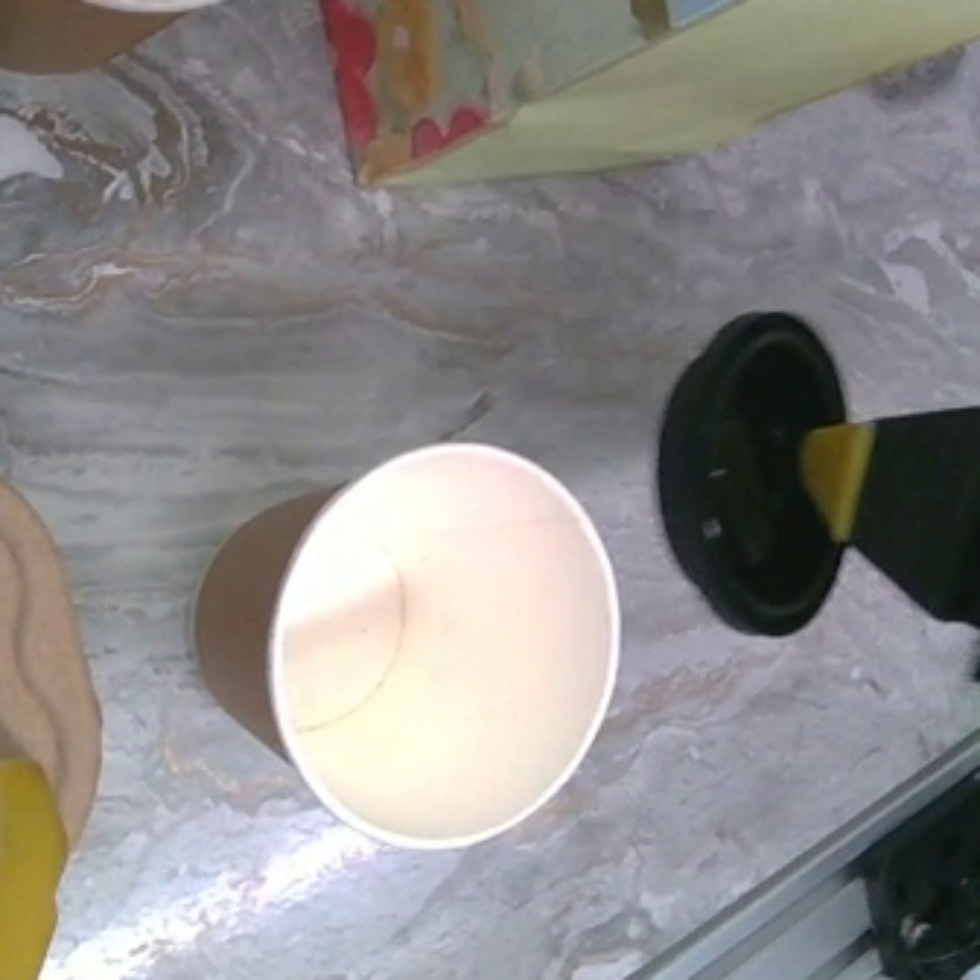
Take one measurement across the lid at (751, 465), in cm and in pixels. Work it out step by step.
Real size: about 8.3 cm
Opposite edges: (751, 313), (751, 634)
Size in pixels = 634 - 313 = 321 px
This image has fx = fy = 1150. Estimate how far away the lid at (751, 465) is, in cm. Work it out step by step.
Depth = focal length * real size / size in pixels = 1150 * 8.3 / 321 = 29.7 cm
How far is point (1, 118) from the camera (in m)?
0.288
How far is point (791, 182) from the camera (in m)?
0.471
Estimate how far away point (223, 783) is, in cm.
30.7
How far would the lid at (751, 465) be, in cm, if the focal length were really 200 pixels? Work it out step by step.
Depth = focal length * real size / size in pixels = 200 * 8.3 / 321 = 5.2 cm
